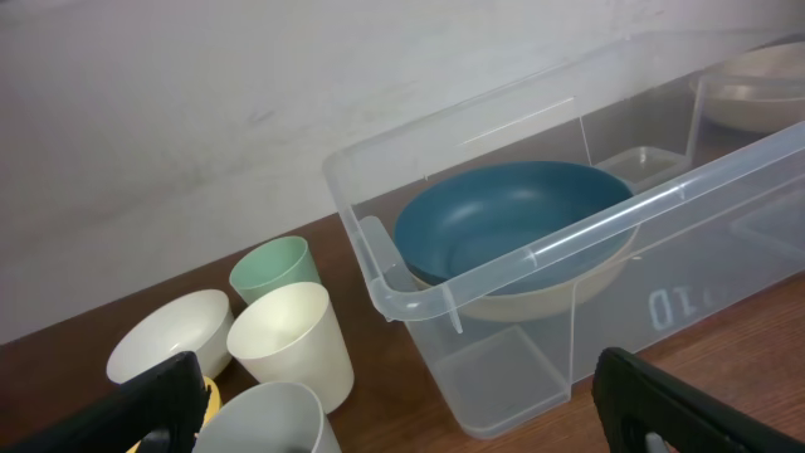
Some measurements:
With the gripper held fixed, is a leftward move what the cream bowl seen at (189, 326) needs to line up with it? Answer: No.
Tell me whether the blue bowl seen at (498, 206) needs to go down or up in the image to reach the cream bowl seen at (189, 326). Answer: Down.
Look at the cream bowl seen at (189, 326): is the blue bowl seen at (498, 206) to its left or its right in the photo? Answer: Right.
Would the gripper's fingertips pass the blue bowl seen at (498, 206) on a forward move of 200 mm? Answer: No.
